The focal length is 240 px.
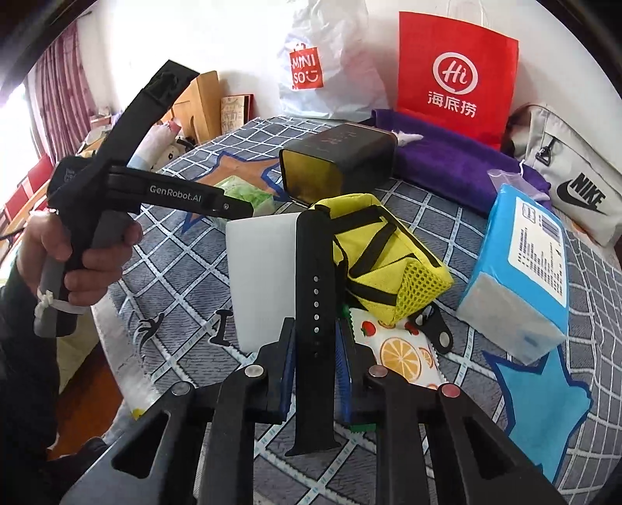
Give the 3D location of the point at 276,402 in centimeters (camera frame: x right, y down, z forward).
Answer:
(-1.2, 4.3, 6.6)

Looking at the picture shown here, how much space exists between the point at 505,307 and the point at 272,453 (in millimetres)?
172

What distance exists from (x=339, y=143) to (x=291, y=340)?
20.0 cm

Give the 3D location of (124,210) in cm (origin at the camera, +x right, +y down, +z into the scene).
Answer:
(-12.2, -3.4, 11.3)

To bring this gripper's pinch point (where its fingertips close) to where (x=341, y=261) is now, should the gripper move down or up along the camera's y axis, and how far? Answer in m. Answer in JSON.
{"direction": "up", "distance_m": 0.038}

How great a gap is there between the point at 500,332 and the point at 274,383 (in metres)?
0.161

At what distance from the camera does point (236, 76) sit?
66.2cm

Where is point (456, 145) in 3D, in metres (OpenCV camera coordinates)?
(0.262, -0.222, 0.350)

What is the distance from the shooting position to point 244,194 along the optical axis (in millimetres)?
221

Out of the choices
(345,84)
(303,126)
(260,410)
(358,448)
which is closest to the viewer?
(260,410)

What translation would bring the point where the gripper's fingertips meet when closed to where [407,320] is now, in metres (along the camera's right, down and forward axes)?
(0.059, 0.000, 0.016)

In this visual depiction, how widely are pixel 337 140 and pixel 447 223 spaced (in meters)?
0.146

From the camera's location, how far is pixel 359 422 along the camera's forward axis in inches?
2.48

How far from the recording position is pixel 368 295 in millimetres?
133

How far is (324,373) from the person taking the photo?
0.104 meters

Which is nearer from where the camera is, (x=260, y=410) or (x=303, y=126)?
(x=260, y=410)

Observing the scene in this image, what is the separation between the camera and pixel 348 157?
0.201 metres

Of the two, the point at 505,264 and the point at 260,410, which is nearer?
the point at 260,410

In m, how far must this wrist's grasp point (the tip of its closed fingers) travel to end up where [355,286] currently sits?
0.033

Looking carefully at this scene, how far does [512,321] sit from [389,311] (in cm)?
9.3

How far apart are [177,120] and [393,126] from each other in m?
1.109

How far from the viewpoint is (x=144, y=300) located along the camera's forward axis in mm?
176

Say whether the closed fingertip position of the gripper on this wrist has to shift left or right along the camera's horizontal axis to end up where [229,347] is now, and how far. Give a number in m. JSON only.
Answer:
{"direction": "left", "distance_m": 0.062}

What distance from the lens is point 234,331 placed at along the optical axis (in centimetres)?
16.2

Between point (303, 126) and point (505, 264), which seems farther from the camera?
point (303, 126)

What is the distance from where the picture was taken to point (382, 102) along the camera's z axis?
40.3 cm

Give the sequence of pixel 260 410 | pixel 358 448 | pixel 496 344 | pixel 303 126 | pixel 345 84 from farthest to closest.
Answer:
pixel 303 126 > pixel 345 84 > pixel 496 344 > pixel 358 448 > pixel 260 410
